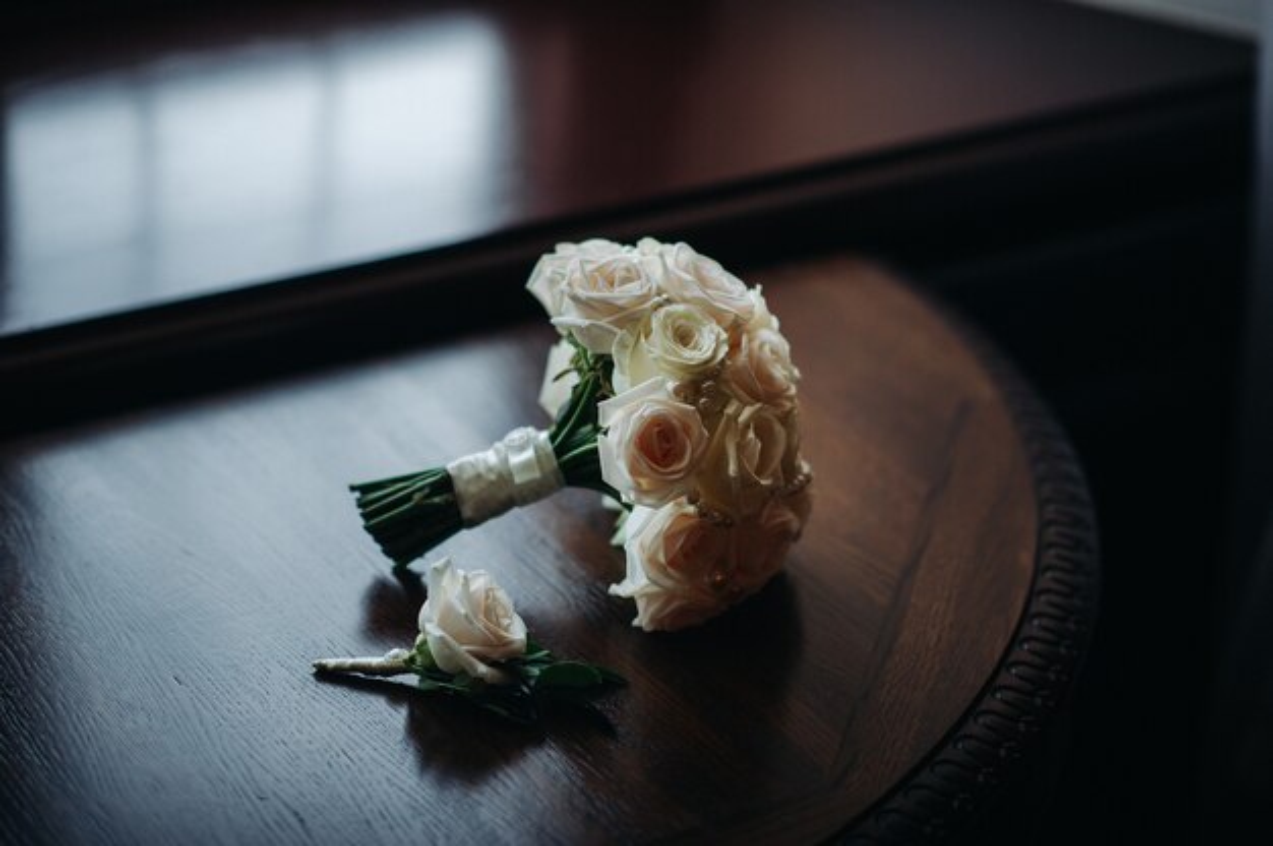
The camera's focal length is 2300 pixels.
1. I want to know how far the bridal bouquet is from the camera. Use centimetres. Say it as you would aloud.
One hundred seventeen centimetres
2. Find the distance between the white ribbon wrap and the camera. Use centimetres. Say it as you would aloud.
One hundred twenty-nine centimetres
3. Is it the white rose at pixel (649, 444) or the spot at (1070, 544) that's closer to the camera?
The white rose at pixel (649, 444)
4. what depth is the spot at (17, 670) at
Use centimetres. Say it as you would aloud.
One hundred twenty-one centimetres
